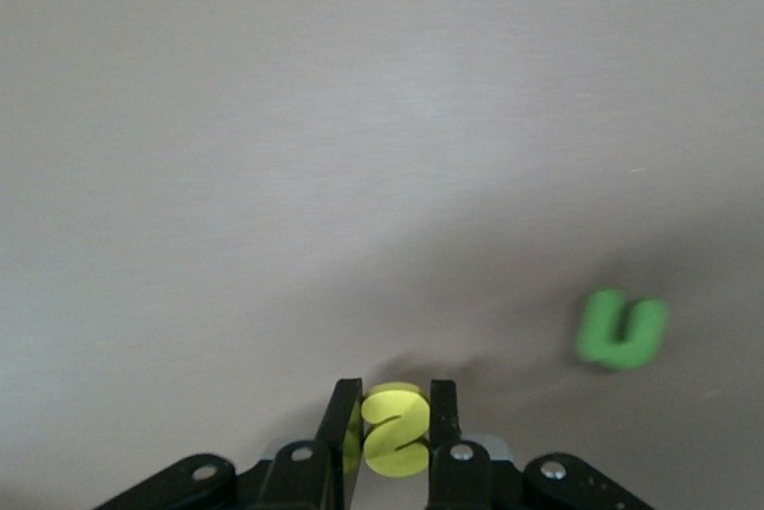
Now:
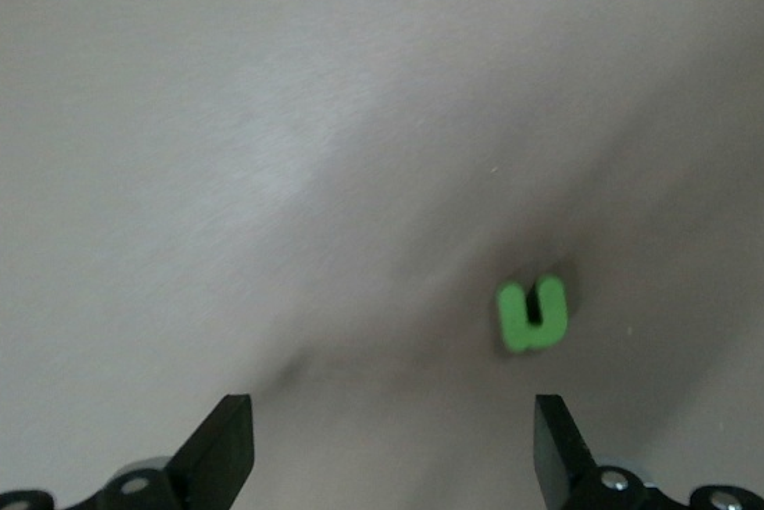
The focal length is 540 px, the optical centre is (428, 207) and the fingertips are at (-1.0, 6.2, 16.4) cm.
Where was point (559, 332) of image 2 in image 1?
[638, 359]
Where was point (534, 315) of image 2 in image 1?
[619, 332]
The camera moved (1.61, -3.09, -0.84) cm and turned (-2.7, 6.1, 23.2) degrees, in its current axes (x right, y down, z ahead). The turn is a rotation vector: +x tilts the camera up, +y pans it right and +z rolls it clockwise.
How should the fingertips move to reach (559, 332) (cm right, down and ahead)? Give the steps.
Match in image 1: (638, 359)
Lens distortion: small
With the camera's turn undone = (638, 359) rotated by (2.7, -6.1, -23.2) degrees = (610, 248)
Shift in y = 248 - 332 = -84 px
Pixels from centre = 248 - 207 = 41 px
Depth = (focal length × move down - pixels from centre × move ahead) / shift = (540 × (-3.09) - 41 × (-0.84)) / (-84) = (-1668.6 - (-34.44)) / (-84) = -1634.16 / (-84) = 19.5 cm
Right of the camera = (x - centre x) × depth / focal length = (559 - 428) × 19.5 / 540 = 4.7 cm
Down from the camera = (y - centre y) × depth / focal length = (332 - 207) × 19.5 / 540 = 4.5 cm
Offset = (right, down, depth) - fingertips = (4.7, 4.5, 19.5) - (-1.0, 6.2, 16.4) = (5.7, -1.7, 3.1) cm
Between the fingers? no
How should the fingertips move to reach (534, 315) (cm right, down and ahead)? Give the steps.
Match in image 1: (619, 332)
Lens distortion: small
With the camera's turn undone = (619, 332) rotated by (2.7, -6.1, -23.2) degrees = (584, 232)
Shift in y = 232 - 315 = -83 px
Pixels from centre = 232 - 207 = 25 px
Depth = (focal length × move down - pixels from centre × move ahead) / shift = (540 × (-3.09) - 25 × (-0.84)) / (-83) = (-1668.6 - (-21)) / (-83) = -1647.6 / (-83) = 19.9 cm
Right of the camera = (x - centre x) × depth / focal length = (534 - 428) × 19.9 / 540 = 3.9 cm
Down from the camera = (y - centre y) × depth / focal length = (315 - 207) × 19.9 / 540 = 4.0 cm
Offset = (right, down, depth) - fingertips = (3.9, 4.0, 19.9) - (-1.0, 6.2, 16.4) = (4.9, -2.2, 3.5) cm
Between the fingers? no
